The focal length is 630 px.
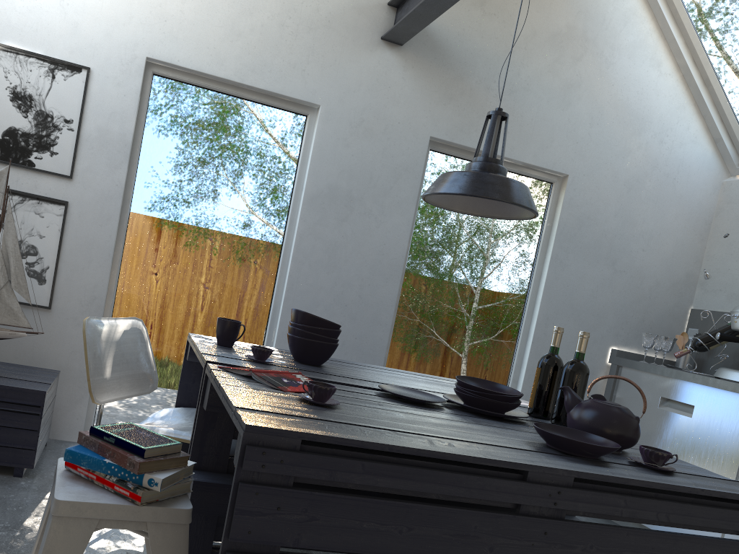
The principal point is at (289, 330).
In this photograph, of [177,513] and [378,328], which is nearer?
[177,513]

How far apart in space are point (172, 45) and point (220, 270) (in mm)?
1226

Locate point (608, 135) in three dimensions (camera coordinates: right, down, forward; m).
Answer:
(2.05, -1.25, 4.05)

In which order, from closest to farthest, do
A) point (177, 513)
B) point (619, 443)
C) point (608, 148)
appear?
1. point (177, 513)
2. point (619, 443)
3. point (608, 148)

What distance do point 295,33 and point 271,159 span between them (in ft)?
2.28

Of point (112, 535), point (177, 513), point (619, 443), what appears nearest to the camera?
point (177, 513)

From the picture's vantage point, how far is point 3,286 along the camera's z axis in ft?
9.50

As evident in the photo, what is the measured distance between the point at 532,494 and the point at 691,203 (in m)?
3.72

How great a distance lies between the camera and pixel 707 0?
3.78 meters

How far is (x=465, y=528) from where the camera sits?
4.76 feet

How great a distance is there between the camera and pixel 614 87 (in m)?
4.02

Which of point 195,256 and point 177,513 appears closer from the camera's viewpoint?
point 177,513

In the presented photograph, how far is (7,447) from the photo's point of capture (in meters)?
2.81

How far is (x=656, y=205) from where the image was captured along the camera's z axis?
4.19 meters

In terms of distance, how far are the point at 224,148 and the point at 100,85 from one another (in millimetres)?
721

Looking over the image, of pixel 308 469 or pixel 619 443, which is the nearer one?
pixel 308 469

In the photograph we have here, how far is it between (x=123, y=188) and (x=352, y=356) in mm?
1620

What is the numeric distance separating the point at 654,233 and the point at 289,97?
260cm

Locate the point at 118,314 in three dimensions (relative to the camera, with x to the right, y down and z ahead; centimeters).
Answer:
(-97, -9, 356)

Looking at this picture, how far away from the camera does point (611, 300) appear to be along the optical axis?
13.8ft

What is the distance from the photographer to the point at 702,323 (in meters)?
4.24

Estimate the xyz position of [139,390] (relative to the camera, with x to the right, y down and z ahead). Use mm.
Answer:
(-656, 257, 2717)

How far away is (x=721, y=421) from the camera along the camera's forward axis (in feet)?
11.2
